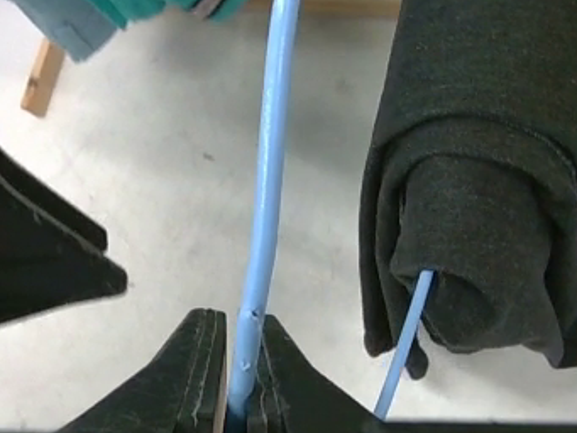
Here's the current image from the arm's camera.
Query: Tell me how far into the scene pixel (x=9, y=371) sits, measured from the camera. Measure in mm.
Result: About 592 mm.
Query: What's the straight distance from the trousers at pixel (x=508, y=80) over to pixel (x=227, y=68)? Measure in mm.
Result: roughly 377 mm
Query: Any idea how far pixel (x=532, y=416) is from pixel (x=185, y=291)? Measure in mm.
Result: My estimate is 276 mm.
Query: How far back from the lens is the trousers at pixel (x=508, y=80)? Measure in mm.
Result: I'd estimate 251 mm.
